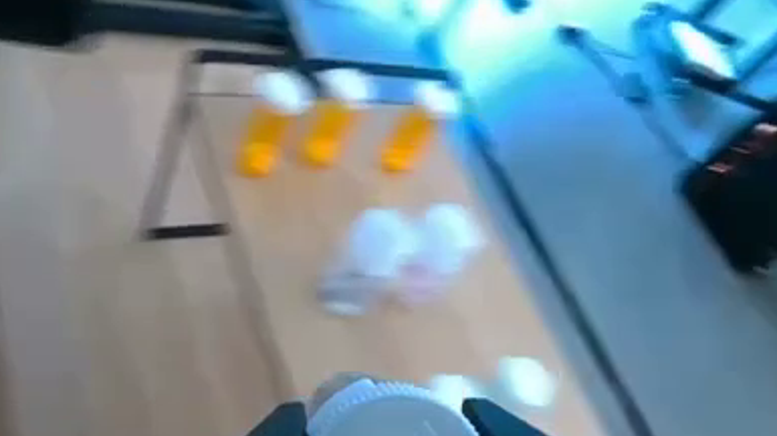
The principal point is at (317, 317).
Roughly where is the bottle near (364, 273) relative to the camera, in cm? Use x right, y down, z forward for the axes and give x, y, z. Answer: (1.8, -2.2, 34.3)
